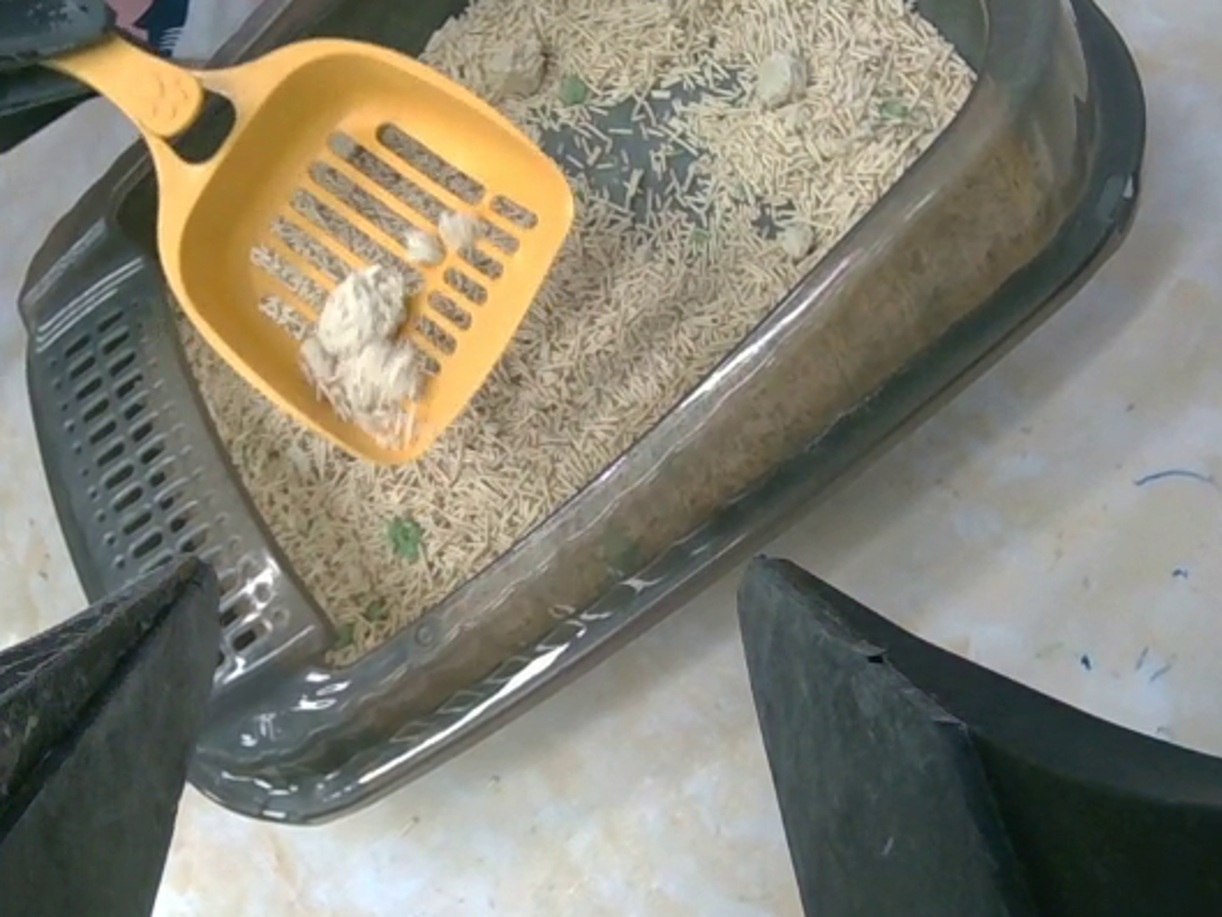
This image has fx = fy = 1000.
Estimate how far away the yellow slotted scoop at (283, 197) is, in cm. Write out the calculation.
Real size ~ 9.9 cm
Opposite edges: (192, 320), (394, 50)
Size in pixels = sqrt((394 - 192)**2 + (320 - 50)**2) = 337 px
Distance = focal length * real size / size in pixels = 1000 * 9.9 / 337 = 29.4 cm
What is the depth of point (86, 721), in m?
0.100
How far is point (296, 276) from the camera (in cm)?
30.8
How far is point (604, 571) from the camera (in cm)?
26.6
